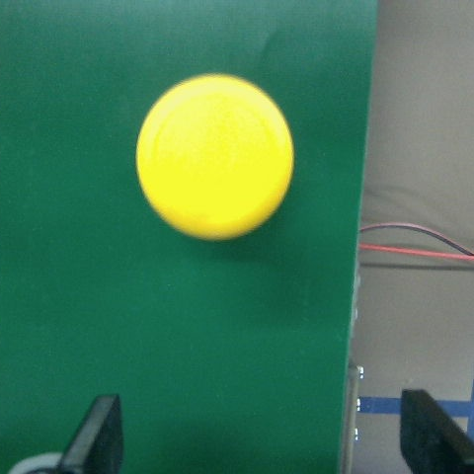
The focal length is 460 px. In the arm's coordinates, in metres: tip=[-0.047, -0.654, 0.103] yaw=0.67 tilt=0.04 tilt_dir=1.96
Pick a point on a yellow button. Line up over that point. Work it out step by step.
Yellow button: at (214, 145)
Where the gripper would land: (251, 368)
Offset right in the picture ≈ -0.013 m
Offset up in the picture ≈ 0.087 m
Picture right, in the arm's axes = (cos(yaw), sin(yaw)) = (cos(0.67), sin(0.67)) = (0.784, 0.621)
Picture up, in the arm's axes = (-sin(yaw), cos(yaw)) = (-0.621, 0.784)
Move = offset right * picture right + offset up * picture up = -0.013 * (0.784, 0.621) + 0.087 * (-0.621, 0.784) = (-0.064, 0.060) m
New position = tip + move = (-0.047, -0.654) + (-0.064, 0.060) = (-0.111, -0.594) m
Distance to move = sqrt((-0.064)^2 + 0.060^2) = 0.088 m
Lined up already (within 0.02 m)? 0.088 >= 0.02, so no
